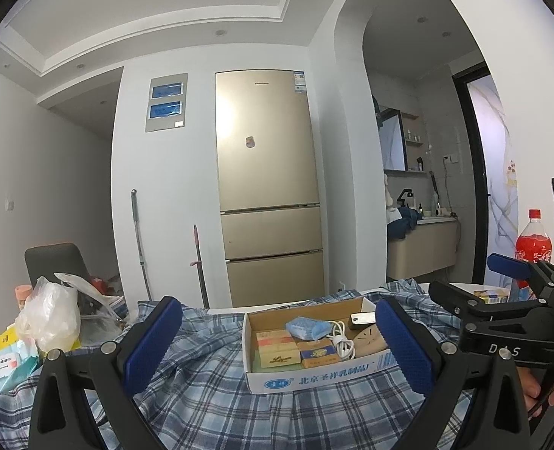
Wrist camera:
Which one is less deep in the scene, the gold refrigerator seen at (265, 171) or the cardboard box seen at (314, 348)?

The closer one is the cardboard box.

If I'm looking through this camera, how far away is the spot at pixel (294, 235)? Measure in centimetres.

Approximately 122.0cm.

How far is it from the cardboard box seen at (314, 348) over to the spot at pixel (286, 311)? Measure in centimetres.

My estimate is 11.4cm.

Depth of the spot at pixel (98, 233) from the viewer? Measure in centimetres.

Around 270.9cm.

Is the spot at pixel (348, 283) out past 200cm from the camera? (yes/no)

no

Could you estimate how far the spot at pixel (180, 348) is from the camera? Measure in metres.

Somewhere near 0.322m.

